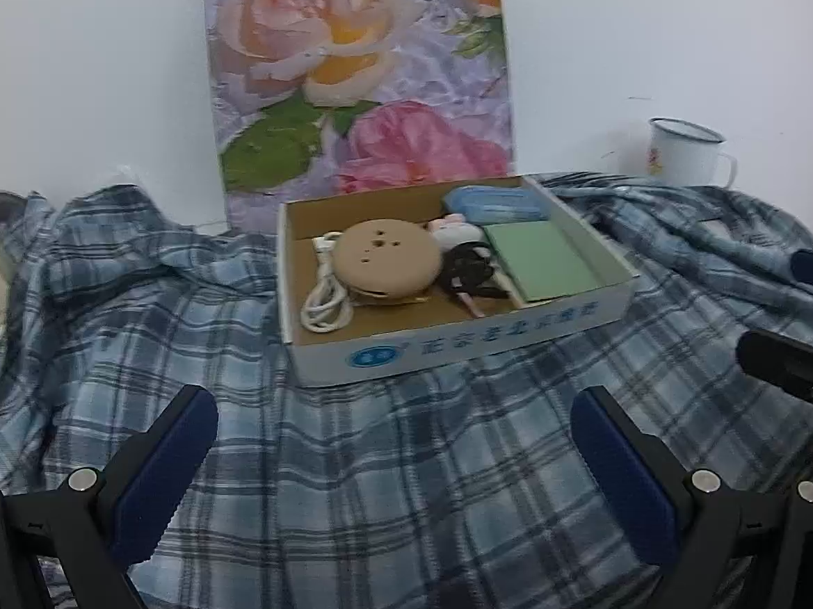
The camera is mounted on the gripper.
The blue packet at (496, 203) is placed, relative to the flower painting at (361, 73), to the right in this shot.
toward the shallow cardboard box at (457, 344), the camera-relative depth direction for the flower painting at (361, 73): closer
the depth move for the shallow cardboard box at (457, 344) to reach the blue packet at (496, 203), relative to the camera, is farther
Measured along the camera's axes, the move that sends the flower painting at (361, 73) to where the round beige pouch at (385, 265) is comes to 25 mm to the right, 179 mm down and 78 mm back.
For the flower painting at (361, 73) versus the shallow cardboard box at (457, 344) in the camera frame, the vertical direction is up.
Toward the shallow cardboard box at (457, 344), the blue packet at (496, 203) must move in the image in this vertical direction: down.
